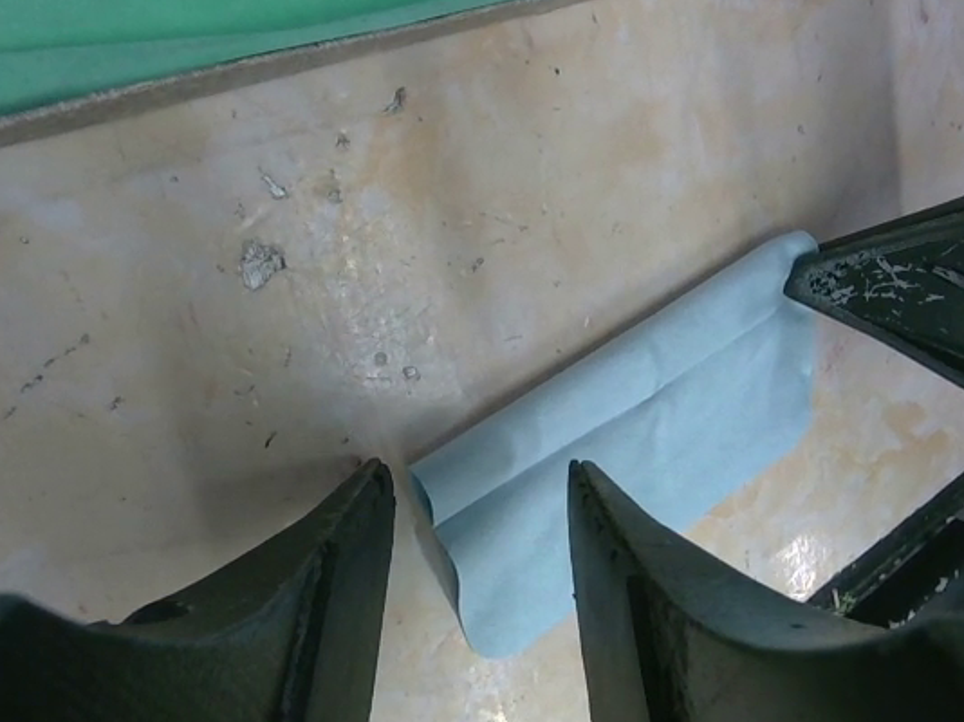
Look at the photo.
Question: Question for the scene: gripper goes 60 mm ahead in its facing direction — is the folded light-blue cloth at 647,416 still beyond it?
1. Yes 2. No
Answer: 2

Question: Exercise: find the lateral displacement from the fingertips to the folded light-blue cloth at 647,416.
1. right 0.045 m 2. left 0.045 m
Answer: 1

